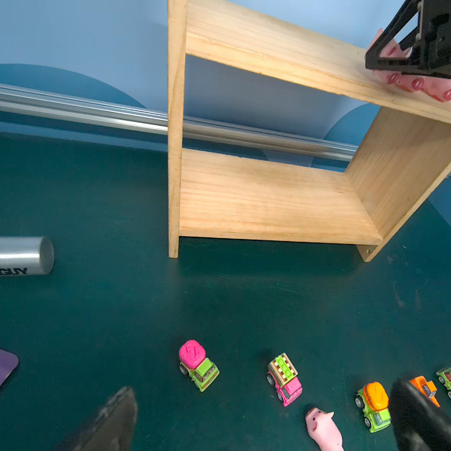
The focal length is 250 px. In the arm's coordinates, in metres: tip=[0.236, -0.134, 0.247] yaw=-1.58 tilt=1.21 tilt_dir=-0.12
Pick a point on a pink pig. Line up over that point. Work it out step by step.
Pink pig: at (324, 433)
Going straight down, the gripper lands: below the picture
Gap right in the picture ≈ 0.143 m
Gap up in the picture ≈ 0.021 m
Picture right, in the arm's axes = (cos(yaw), sin(yaw)) = (cos(-1.58), sin(-1.58)) = (-0.009, -1.000)
Picture up, in the arm's axes = (-sin(yaw), cos(yaw)) = (1.000, -0.009)
Move = gap right × picture right + gap up × picture up = 0.143 × (-0.009, -1.000) + 0.021 × (1.000, -0.009) = (0.020, -0.143) m
Target = tip + move = (0.236, -0.134) + (0.020, -0.143) = (0.256, -0.277) m
Distance to move = √(0.020² + (-0.143)²) = 0.144 m
Lined up before the move (within 0.02 m)? 0.144 ≥ 0.02, so no
